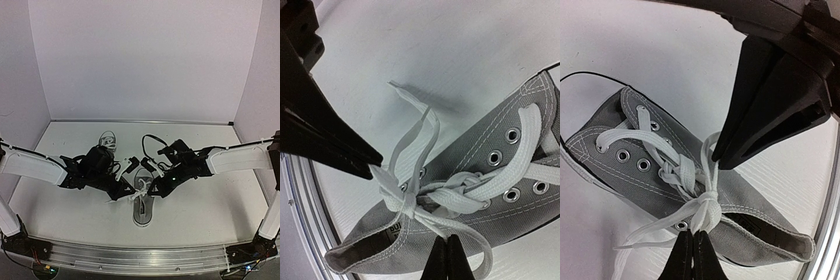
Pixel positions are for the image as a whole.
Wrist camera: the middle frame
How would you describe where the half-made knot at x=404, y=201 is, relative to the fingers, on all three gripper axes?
About 1 inch to the left, 1 inch up and 0 inches forward.

